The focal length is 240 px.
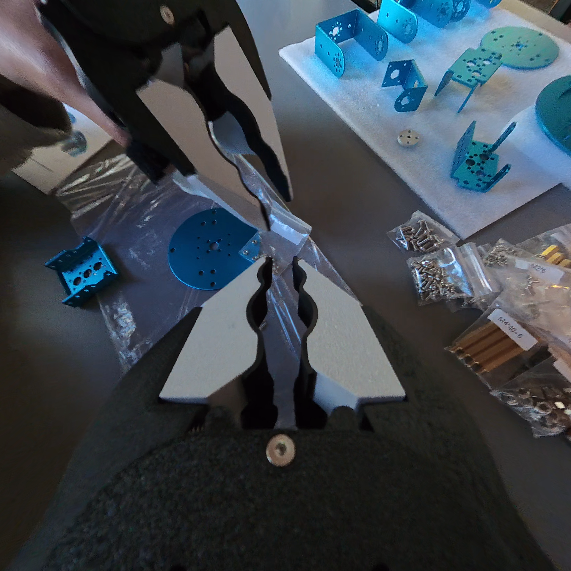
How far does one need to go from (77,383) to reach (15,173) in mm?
239

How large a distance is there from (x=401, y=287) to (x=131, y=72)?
0.672 ft

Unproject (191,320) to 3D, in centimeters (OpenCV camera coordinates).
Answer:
(-3.5, 1.3, 8.9)

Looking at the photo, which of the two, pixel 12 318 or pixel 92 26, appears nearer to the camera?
pixel 92 26

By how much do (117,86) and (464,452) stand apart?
0.179 metres

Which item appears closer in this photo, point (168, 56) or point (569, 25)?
point (168, 56)

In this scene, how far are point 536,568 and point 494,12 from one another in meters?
0.526

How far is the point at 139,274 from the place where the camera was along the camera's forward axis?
20.3cm

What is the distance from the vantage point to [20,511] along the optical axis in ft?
0.489

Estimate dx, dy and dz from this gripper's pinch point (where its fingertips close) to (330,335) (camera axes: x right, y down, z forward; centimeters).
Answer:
(1.6, 3.2, -7.0)

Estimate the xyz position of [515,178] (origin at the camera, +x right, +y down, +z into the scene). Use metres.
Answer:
(0.206, -0.095, 0.214)

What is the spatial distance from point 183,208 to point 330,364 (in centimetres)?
21.1

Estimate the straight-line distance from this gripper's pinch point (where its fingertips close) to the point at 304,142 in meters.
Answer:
0.163

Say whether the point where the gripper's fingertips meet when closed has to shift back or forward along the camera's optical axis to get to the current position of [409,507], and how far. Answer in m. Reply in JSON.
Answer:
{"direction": "back", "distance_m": 0.110}

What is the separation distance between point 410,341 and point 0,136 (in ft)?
1.068

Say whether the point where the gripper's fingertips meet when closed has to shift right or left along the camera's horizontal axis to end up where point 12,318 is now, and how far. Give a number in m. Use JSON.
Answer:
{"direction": "left", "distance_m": 0.220}

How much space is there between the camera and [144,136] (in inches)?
4.59

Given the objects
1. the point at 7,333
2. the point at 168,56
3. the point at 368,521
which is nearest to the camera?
the point at 368,521

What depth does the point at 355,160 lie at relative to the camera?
236 mm

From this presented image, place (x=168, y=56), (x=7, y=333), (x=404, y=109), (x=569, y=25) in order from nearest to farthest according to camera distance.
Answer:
(x=168, y=56)
(x=7, y=333)
(x=404, y=109)
(x=569, y=25)

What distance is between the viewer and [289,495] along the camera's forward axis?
1.71 inches

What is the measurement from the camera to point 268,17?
0.331 metres

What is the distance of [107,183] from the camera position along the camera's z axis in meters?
0.239

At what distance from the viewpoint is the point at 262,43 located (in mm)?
311

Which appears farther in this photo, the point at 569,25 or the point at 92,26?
the point at 569,25

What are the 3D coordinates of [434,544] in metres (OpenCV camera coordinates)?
(0.024, 0.041, 0.038)

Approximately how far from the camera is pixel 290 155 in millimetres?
242
